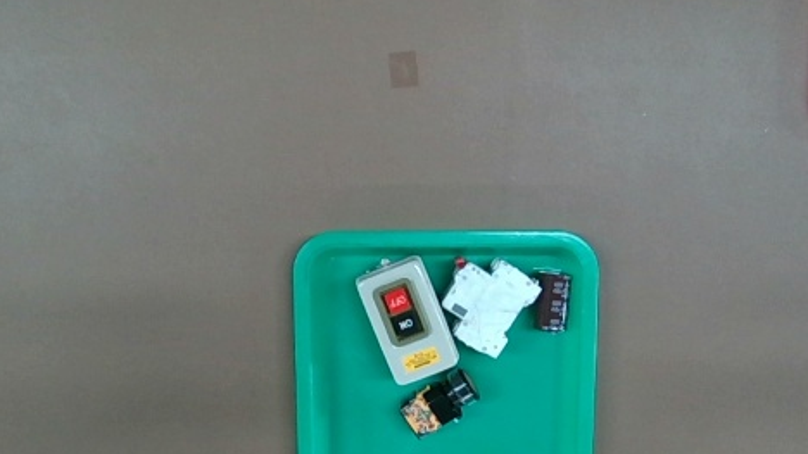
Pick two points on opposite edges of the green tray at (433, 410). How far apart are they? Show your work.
Real span ≈ 26.7 cm
Edge pixels: (297, 410), (593, 410)
Span in the image = 593 - 297 = 296 px
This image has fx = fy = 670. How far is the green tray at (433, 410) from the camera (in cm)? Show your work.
Depth = focal length × real span / span in the image = 670 × 26.7 / 296 = 60.4 cm
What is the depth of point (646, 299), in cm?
61.0
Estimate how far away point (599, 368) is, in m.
0.62
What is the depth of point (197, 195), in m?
0.59
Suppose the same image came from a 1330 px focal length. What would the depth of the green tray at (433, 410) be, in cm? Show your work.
Depth = focal length × real span / span in the image = 1330 × 26.7 / 296 = 120.0 cm
